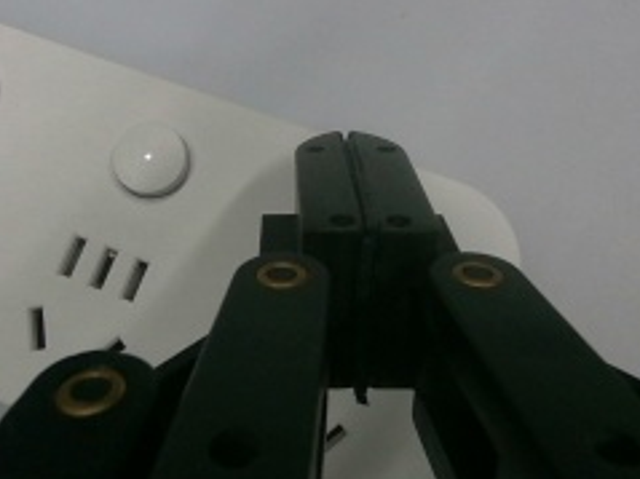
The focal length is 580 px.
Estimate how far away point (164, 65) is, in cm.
15.1
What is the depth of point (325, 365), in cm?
6.7
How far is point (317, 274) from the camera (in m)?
0.077
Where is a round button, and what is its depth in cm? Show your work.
Location: (151, 153)
Edge pixels: (113, 160), (188, 160)
Span in the image = 188 - 113 = 75 px
True span ~ 1.5 cm
Depth = focal length * true span / span in the image = 580 * 1.5 / 75 = 11.6 cm
